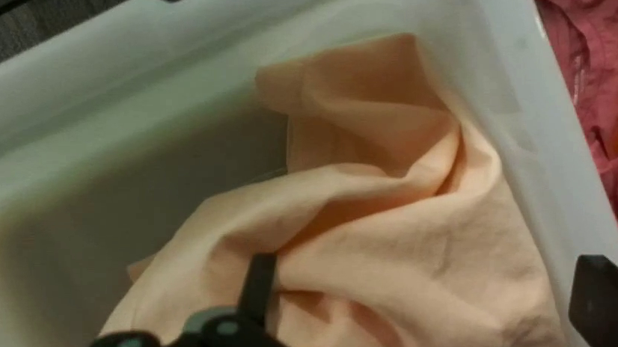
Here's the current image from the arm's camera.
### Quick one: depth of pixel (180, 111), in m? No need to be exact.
0.24 m

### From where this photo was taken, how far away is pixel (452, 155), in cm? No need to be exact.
21 cm

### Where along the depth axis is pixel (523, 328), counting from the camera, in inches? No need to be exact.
7 in

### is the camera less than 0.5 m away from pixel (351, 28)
Yes

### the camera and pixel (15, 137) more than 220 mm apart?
No

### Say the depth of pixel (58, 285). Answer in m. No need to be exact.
0.27 m

